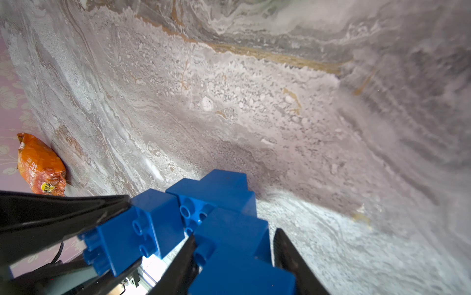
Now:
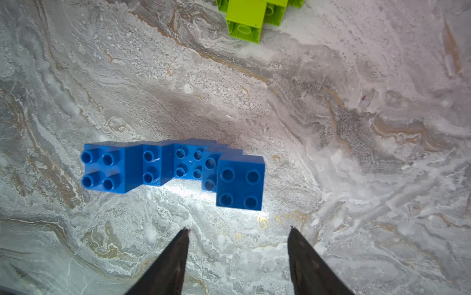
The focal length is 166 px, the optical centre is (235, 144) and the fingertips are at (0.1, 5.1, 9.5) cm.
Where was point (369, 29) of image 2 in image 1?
out of view
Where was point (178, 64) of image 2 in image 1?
[191, 71]
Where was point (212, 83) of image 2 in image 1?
[236, 91]
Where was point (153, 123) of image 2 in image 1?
[181, 148]
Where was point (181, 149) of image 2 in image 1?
[184, 206]
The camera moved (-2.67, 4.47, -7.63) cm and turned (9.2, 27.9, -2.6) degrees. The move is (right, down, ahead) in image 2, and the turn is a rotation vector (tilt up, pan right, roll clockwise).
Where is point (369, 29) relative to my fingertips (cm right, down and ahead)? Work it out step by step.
In image 1: out of view, so can't triangulate
Estimated depth: about 16.3 cm
Right of the camera: about 13.2 cm
Down from the camera: about -10.5 cm
From the fingertips = (right, down, depth) - fingertips = (13.2, -10.5, 16.3) - (0.1, 5.1, 9.5) = (13.1, -15.6, 6.8) cm
Between the fingers? no
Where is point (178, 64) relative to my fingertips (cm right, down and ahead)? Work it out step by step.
In image 1: (191, 71)
Lens distortion: small
Without the rotation = (191, 71) rotated by (-9.2, -27.9, 2.6) degrees = (93, 81)
Parallax in x = 93 - 178 = -85 px
Pixels from centre = 93 - 235 = -142 px
Depth = (focal length * move right - pixels from centre * move ahead) / parallax = (166 * (-2.67) - (-142) * (-7.63)) / (-85) = (-443.22 - 1083.46) / (-85) = -1526.68 / (-85) = 18.0 cm
Right of the camera: about -6.2 cm
Down from the camera: about -8.0 cm
From the fingertips = (right, down, depth) - fingertips = (-6.2, -8.0, 18.0) - (0.1, 5.1, 9.5) = (-6.3, -13.1, 8.5) cm
Between the fingers? no
